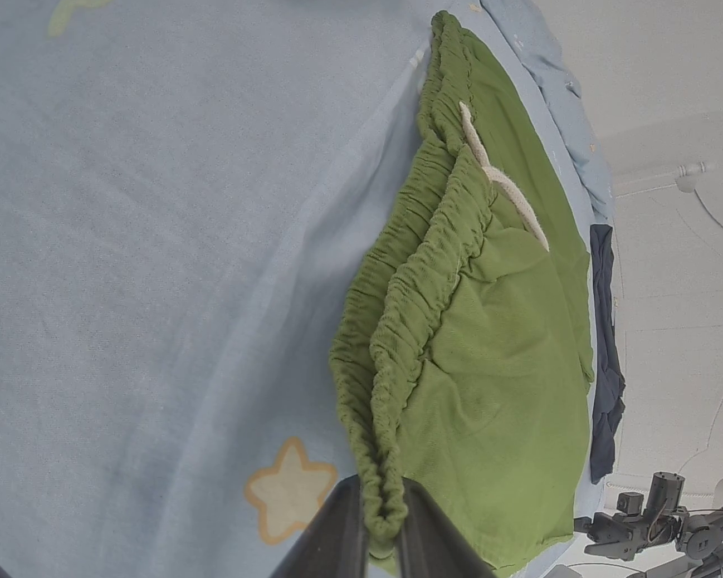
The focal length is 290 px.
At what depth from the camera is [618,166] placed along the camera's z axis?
46.68 inches

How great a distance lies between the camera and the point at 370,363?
0.311ft

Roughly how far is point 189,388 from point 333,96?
5.29 inches

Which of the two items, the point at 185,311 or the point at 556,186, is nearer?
the point at 185,311

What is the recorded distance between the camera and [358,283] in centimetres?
10.7

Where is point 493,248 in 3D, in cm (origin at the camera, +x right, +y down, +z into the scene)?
(6.0, -2.0, 12.5)

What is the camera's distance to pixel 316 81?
0.395ft

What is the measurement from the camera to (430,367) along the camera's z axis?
10.5cm

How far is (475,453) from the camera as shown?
11.5 centimetres

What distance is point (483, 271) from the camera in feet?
0.399

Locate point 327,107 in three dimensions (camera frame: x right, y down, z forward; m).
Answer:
(-0.016, -0.083, 0.122)

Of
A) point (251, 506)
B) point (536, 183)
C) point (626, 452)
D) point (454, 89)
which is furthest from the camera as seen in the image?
point (626, 452)

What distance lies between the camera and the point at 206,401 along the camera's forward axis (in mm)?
75

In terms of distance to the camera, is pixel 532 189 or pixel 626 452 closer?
pixel 532 189

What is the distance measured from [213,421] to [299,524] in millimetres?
51

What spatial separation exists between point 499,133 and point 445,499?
9.12 inches

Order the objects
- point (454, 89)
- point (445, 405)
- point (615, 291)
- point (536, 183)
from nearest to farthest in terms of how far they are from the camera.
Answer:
point (445, 405) → point (454, 89) → point (536, 183) → point (615, 291)

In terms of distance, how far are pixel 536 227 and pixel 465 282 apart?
0.072 meters

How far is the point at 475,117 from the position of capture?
0.165m

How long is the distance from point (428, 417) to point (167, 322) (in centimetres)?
9.5

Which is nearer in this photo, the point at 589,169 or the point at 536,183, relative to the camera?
the point at 536,183

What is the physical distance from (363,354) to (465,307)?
4.8 centimetres

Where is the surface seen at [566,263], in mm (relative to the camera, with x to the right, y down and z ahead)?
(185, -29, 228)
